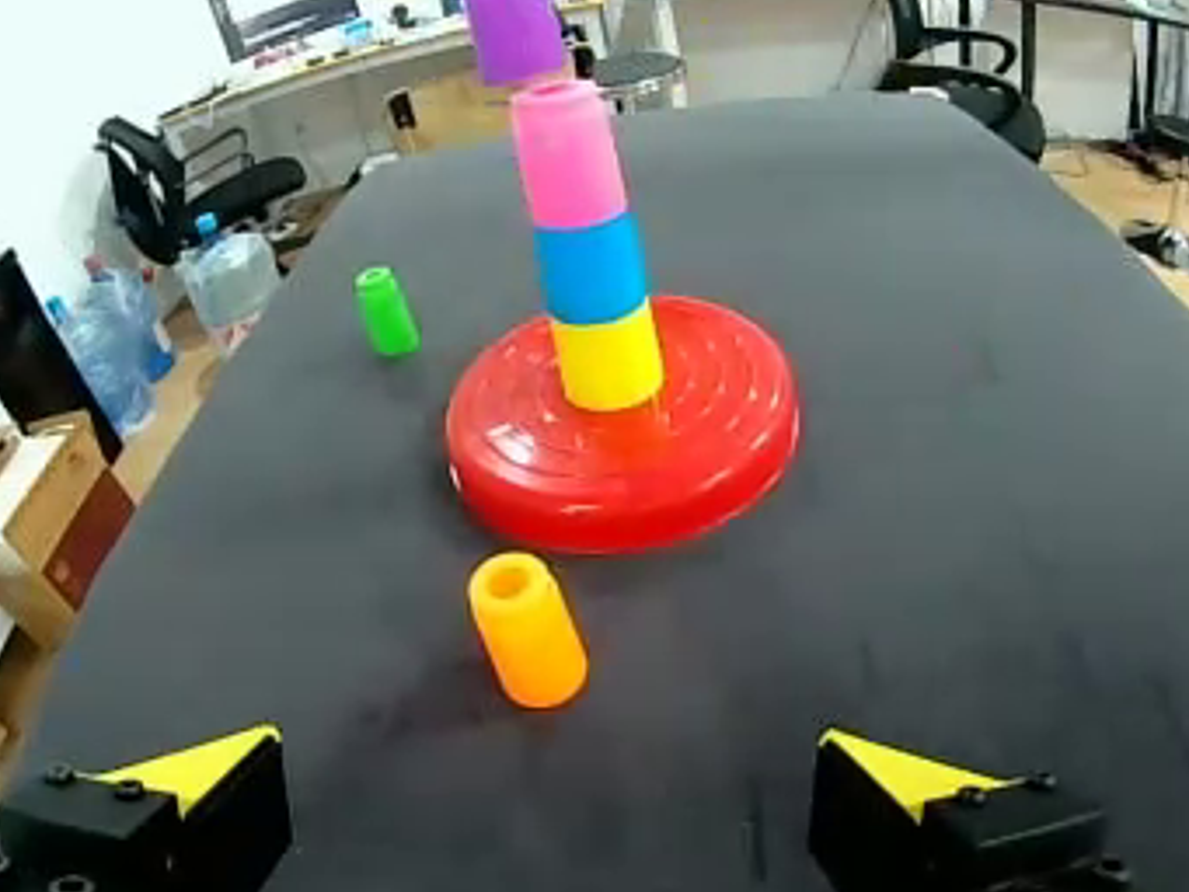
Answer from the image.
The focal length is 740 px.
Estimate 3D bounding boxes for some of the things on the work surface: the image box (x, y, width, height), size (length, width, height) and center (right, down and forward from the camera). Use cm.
orange plastic cup: [467, 554, 122, 153], [2.9, 2.7, 5.5], [-2.1, 6.6, 24.6] cm

